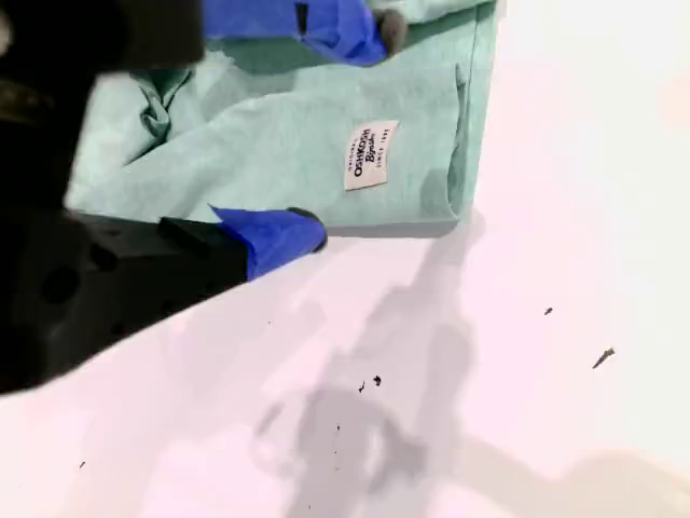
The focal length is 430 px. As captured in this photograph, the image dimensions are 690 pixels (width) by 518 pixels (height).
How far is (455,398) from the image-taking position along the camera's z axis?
122 millimetres

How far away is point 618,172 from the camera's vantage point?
111mm

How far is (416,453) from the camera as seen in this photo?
12.5 centimetres

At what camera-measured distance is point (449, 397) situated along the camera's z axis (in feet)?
0.403

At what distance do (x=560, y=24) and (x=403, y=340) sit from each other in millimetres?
104

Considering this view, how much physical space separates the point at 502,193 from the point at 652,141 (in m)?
0.038

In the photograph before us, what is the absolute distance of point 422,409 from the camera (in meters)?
0.126

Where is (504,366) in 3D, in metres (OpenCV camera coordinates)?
(0.043, 0.028, 0.117)

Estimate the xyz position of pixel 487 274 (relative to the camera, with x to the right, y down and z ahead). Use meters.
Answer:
(0.040, 0.003, 0.122)

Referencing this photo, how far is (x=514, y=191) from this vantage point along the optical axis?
0.123 meters

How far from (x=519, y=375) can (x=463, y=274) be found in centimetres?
3.2

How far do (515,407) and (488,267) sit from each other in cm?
3.9

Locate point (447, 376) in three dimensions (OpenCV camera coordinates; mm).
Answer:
(29, 32, 124)

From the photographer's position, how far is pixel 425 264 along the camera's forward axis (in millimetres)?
131

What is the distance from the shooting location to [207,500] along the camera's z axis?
0.171 meters

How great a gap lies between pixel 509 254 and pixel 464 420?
49mm

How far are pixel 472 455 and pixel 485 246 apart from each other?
5.9 centimetres

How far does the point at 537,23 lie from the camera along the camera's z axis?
125 mm
